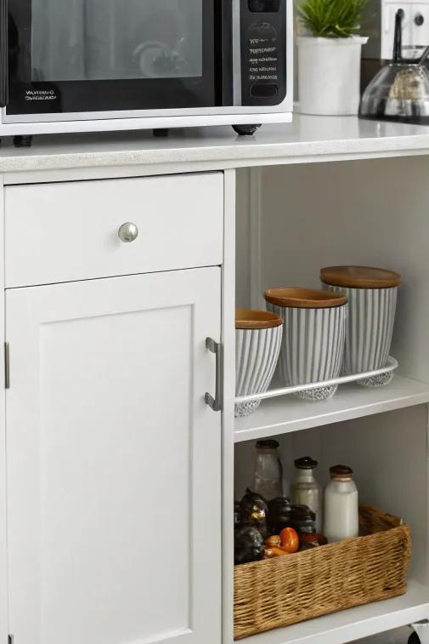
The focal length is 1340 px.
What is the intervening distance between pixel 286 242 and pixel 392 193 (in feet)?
1.12

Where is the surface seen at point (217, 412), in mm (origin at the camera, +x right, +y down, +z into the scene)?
(5, 136, 2051)

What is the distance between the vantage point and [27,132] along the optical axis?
6.02 ft

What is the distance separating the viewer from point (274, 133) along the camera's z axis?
2.17 meters

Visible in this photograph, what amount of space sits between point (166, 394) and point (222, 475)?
6.7 inches

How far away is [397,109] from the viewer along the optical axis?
2.62m

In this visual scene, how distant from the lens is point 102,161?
6.05ft

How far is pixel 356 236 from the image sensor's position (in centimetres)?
250

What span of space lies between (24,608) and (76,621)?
0.31 ft

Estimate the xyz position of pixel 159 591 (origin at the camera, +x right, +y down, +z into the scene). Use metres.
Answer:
(-0.08, 0.40, 2.04)

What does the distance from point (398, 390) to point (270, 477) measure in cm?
29

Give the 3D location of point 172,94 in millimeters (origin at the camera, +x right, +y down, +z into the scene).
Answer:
(-63, -343, 2001)

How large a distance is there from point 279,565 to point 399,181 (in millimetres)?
702

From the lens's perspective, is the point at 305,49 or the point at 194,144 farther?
the point at 305,49

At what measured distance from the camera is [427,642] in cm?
238

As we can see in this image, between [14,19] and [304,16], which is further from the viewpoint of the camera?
[304,16]

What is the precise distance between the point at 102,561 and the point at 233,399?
31 centimetres

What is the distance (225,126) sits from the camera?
2.18 meters

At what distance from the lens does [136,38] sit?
77.3 inches

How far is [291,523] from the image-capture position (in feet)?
7.81

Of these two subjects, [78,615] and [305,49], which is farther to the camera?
[305,49]
